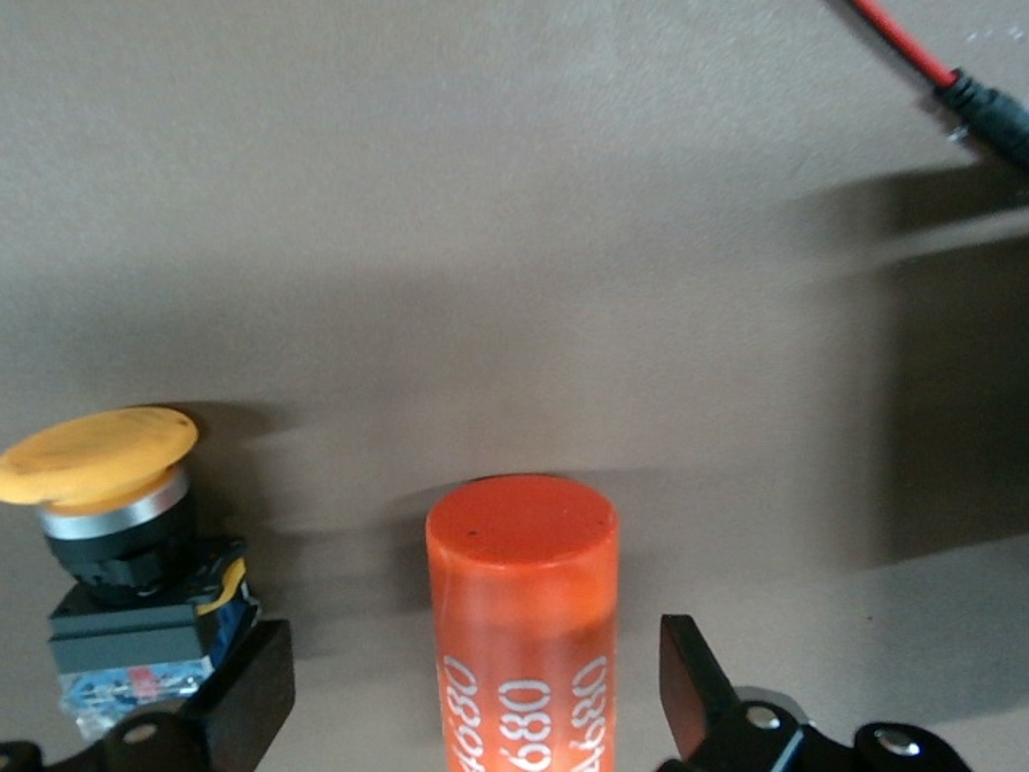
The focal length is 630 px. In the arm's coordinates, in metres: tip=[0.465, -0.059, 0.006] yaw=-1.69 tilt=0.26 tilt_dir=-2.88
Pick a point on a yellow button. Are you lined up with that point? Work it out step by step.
Yellow button: pixel (114, 549)
Going straight down, the gripper lands at: (480, 628)
Gap right in the picture: about -0.079 m
Gap up in the picture: about 0.038 m
Picture right, in the arm's axes = (cos(yaw), sin(yaw)) = (cos(-1.69), sin(-1.69)) = (-0.119, -0.993)
Picture up, in the arm's axes = (-sin(yaw), cos(yaw)) = (0.993, -0.119)
Move = gap right * picture right + gap up * picture up = -0.079 * (-0.119, -0.993) + 0.038 * (0.993, -0.119) = (0.047, 0.074) m
Goal = tip + move = (0.465, -0.059) + (0.047, 0.074) = (0.512, 0.015) m
Distance to move = sqrt(0.047^2 + 0.074^2) = 0.088 m
Lined up (within 0.02 m)? 0.088 >= 0.02, so no
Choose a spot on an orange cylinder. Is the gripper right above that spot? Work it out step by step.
Orange cylinder: pixel (523, 621)
Going straight down, the gripper lands at: (480, 628)
Gap right in the picture: about 0.008 m
Gap up in the picture: about 0.022 m
Picture right, in the arm's axes = (cos(yaw), sin(yaw)) = (cos(-1.69), sin(-1.69)) = (-0.119, -0.993)
Picture up, in the arm's axes = (-sin(yaw), cos(yaw)) = (0.993, -0.119)
Move = gap right * picture right + gap up * picture up = 0.008 * (-0.119, -0.993) + 0.022 * (0.993, -0.119) = (0.021, -0.011) m
Goal = tip + move = (0.465, -0.059) + (0.021, -0.011) = (0.486, -0.070) m
Distance to move = sqrt(0.021^2 + (-0.011)^2) = 0.024 m
Lined up (within 0.02 m)? 0.024 >= 0.02, so no
